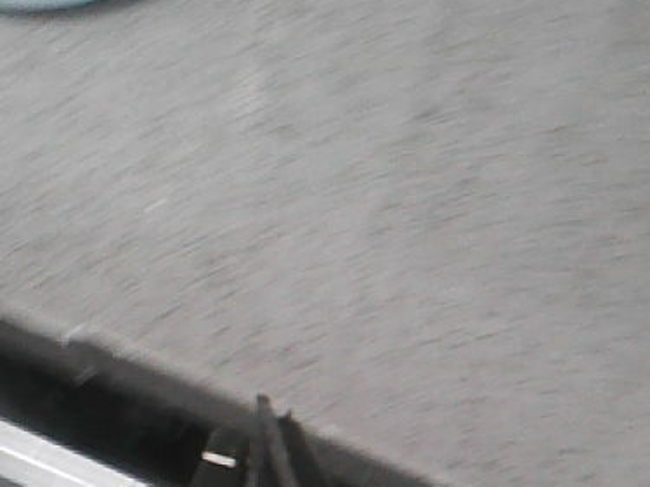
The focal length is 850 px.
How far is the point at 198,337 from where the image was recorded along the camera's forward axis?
302 millimetres

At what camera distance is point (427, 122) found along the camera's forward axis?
14.29 inches

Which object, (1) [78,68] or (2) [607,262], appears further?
(1) [78,68]

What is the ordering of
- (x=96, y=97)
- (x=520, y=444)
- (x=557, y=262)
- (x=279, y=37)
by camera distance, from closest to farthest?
1. (x=520, y=444)
2. (x=557, y=262)
3. (x=96, y=97)
4. (x=279, y=37)

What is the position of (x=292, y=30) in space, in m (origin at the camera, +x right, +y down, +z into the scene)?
(-0.015, -0.095, 0.385)

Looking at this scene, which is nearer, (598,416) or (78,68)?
(598,416)

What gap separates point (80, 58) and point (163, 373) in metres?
0.15

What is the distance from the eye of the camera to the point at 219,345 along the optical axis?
30.1 centimetres

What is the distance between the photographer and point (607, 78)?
15.13 inches

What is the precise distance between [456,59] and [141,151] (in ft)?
0.47

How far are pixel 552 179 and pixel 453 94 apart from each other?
0.06 metres

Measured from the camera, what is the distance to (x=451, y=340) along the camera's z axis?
1.020 ft

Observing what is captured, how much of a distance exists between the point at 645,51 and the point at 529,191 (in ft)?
0.32

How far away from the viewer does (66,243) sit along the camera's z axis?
31.7 centimetres

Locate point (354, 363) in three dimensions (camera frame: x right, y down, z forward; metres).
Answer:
(0.010, 0.042, 0.303)

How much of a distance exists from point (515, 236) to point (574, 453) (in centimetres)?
8.5

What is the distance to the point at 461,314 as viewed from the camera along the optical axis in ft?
1.04

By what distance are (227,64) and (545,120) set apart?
0.14 m

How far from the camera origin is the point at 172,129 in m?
0.35

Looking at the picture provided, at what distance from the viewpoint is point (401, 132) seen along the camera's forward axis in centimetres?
35.9

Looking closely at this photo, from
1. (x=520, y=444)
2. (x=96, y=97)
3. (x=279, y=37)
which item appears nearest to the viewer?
(x=520, y=444)

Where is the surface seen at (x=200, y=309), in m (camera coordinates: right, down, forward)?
(-0.045, 0.024, 0.308)
